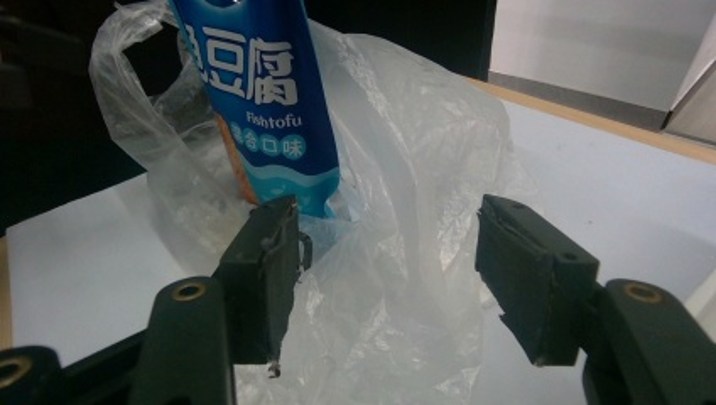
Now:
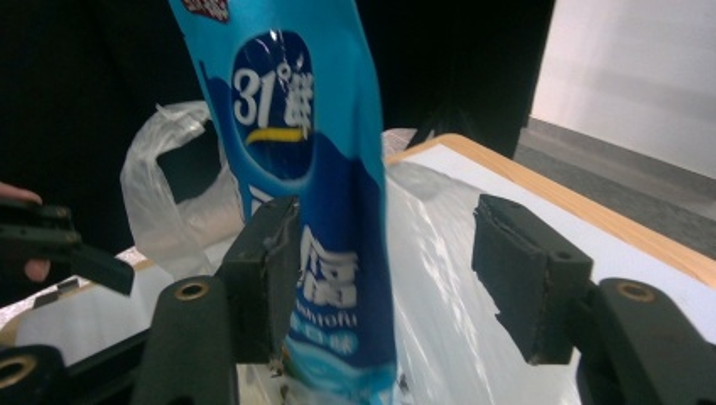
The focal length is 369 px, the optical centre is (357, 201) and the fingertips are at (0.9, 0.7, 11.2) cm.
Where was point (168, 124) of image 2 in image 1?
[127, 21]
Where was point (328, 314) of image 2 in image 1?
[278, 119]
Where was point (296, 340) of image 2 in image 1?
[256, 164]
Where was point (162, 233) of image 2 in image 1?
[137, 122]
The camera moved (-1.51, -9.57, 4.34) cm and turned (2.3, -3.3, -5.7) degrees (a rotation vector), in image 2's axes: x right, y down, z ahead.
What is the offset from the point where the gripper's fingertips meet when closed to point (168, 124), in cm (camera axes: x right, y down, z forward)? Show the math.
In image 1: (127, 21)
Lens distortion: small
Corrected for the turn = (127, 21) rotated by (-2.3, 3.3, 5.7) degrees = (177, 25)
Parallax in y = 25 − 124 = -99 px
Pixels from centre = 25 − 201 = -176 px
Depth = (focal length × move down − pixels from centre × move ahead) / parallax = (369 × (-9.57) − (-176) × 4.34) / (-99) = (-3531.33 − (-763.84)) / (-99) = -2767.49 / (-99) = 28.0 cm
Right of the camera ≈ -14.5 cm
Down from the camera ≈ -6.0 cm
From the fingertips = (right, down, depth) − fingertips = (-14.5, -6.0, 28.0) − (0.9, 0.7, 11.2) = (-15.4, -6.7, 16.8) cm
Between the fingers? no
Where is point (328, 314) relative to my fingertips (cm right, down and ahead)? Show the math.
In image 1: (278, 119)
Lens distortion: small
Corrected for the turn = (278, 119) rotated by (-2.3, 3.3, 5.7) degrees = (308, 129)
Parallax in y = 129 − 314 = -185 px
Pixels from centre = 129 − 201 = -72 px
Depth = (focal length × move down − pixels from centre × move ahead) / parallax = (369 × (-9.57) − (-72) × 4.34) / (-185) = (-3531.33 − (-312.48)) / (-185) = -3218.85 / (-185) = 17.4 cm
Right of the camera = (x − centre x) × depth / focal length = (328 − 357) × 17.4 / 369 = -1.4 cm
Down from the camera = (y − centre y) × depth / focal length = (314 − 201) × 17.4 / 369 = 5.3 cm
From the fingertips = (right, down, depth) − fingertips = (-1.4, 5.3, 17.4) − (0.9, 0.7, 11.2) = (-2.3, 4.6, 6.2) cm
Between the fingers? no
